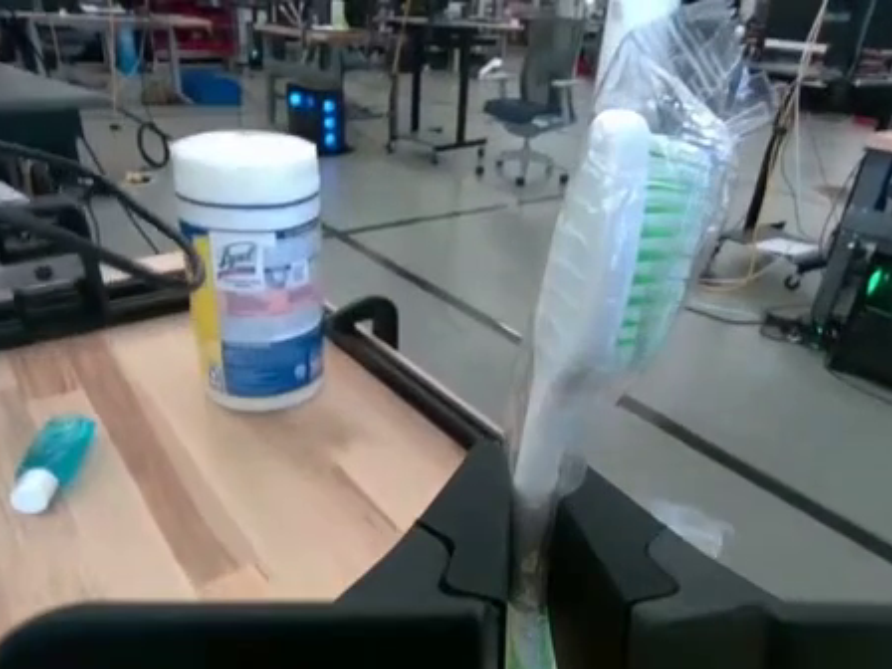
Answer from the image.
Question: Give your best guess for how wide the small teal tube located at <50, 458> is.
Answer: 4 cm

